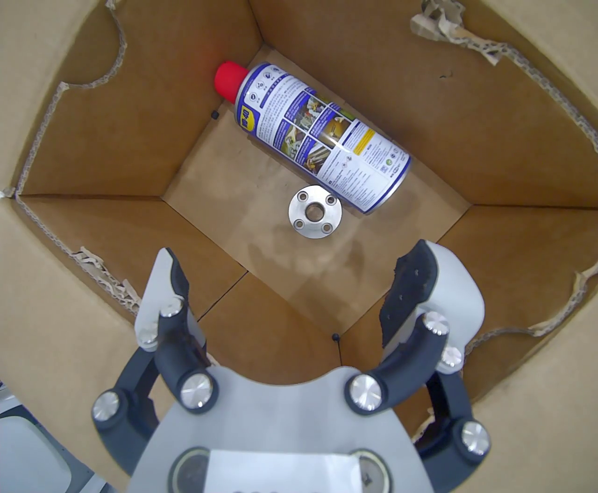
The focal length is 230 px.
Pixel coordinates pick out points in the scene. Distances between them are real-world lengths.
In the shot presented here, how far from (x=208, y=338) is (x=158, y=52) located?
206 millimetres

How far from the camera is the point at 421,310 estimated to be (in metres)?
0.07

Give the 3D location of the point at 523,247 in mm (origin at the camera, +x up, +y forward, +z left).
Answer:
(-8, 146, -166)

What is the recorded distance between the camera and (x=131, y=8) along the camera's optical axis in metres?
0.12

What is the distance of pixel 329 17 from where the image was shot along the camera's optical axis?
5.62 inches

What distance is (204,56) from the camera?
0.608 feet

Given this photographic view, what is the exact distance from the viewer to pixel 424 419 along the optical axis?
0.12m

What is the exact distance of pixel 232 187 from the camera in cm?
26.6

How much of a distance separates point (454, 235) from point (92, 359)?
0.32m

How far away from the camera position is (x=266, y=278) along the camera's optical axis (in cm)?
27.9

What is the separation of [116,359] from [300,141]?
202mm

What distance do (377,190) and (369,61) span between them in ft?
0.32

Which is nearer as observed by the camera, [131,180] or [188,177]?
[131,180]

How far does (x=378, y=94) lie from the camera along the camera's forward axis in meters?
0.19

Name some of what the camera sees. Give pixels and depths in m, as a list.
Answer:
- round metal flange (313, 213): 0.261 m
- spray can (313, 135): 0.185 m

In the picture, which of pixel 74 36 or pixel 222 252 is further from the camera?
pixel 222 252

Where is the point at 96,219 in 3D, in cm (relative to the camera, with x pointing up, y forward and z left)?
(1.4, 17.1, 15.5)

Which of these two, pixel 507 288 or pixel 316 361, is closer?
pixel 507 288
